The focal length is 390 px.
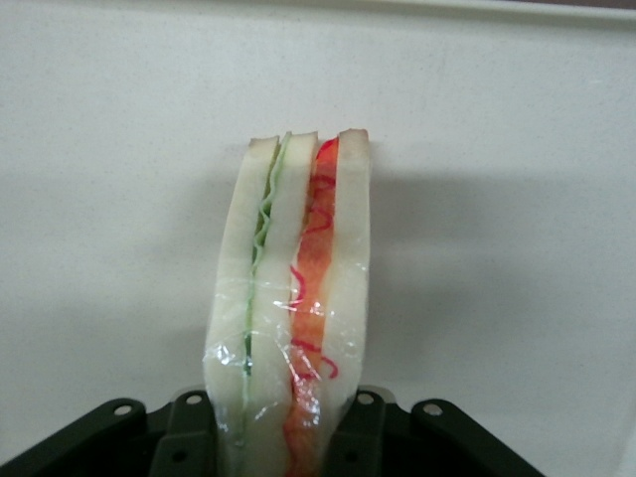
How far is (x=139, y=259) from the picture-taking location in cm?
18.1

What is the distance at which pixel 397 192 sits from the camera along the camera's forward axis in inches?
6.82

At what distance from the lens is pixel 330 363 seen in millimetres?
105

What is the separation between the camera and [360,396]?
0.117 metres

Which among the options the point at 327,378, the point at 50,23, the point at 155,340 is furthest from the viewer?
the point at 155,340

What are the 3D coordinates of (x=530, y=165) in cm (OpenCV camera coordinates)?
(9.3, -3.5, 17.0)

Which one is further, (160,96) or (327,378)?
(160,96)

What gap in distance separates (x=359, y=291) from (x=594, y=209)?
0.135m

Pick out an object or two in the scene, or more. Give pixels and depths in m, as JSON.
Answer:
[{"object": "tray", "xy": [496, 199], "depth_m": 0.175}, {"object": "sandwich", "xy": [288, 309], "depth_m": 0.110}]

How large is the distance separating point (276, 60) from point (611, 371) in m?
0.227

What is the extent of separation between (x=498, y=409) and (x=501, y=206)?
0.372 ft

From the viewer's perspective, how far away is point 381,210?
0.576 feet

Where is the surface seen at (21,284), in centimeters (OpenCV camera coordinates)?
(-14.3, 2.0, 18.3)

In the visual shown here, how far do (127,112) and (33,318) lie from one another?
113 mm

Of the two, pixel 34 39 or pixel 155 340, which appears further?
pixel 155 340

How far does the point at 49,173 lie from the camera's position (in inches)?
6.61

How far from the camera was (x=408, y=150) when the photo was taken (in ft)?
0.551

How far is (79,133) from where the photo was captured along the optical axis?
0.536ft
